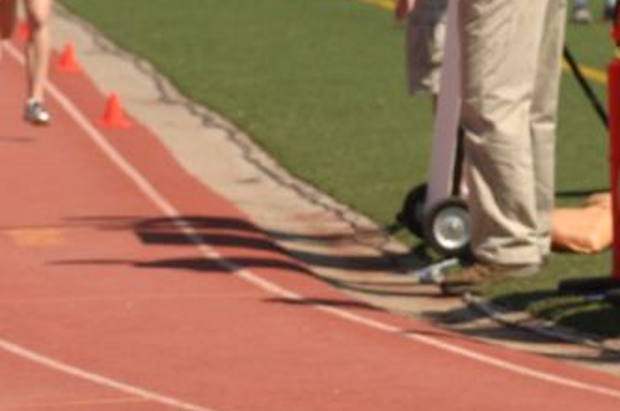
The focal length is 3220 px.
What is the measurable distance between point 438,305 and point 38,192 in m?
4.52

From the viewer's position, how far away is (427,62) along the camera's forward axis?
1427 centimetres

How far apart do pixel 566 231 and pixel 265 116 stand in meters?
6.21

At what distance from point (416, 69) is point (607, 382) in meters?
3.77

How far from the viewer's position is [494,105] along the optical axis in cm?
1246

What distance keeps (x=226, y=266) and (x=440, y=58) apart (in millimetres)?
1355

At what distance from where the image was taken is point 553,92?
12.9 meters

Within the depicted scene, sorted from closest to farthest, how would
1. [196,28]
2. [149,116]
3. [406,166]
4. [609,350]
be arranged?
1. [609,350]
2. [406,166]
3. [149,116]
4. [196,28]

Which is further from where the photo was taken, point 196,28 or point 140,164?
point 196,28

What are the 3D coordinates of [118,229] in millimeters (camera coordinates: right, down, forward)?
(-909, 115, 15288)

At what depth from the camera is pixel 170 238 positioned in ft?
48.9

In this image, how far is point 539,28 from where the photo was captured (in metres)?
12.5

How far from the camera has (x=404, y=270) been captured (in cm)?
1364

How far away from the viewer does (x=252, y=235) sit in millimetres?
14894

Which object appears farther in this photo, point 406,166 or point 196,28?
point 196,28

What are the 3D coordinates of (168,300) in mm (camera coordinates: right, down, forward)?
(-567, 380, 12912)

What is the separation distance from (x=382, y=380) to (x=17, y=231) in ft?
15.4

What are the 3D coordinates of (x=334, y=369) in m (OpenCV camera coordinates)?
(0.08, 0.57, 11.14)

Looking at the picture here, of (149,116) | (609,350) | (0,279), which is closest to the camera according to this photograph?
(609,350)

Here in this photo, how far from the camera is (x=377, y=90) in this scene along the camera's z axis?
2070cm

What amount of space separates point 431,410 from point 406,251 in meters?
3.90

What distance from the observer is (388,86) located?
20883mm

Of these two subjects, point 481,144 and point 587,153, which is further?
point 587,153
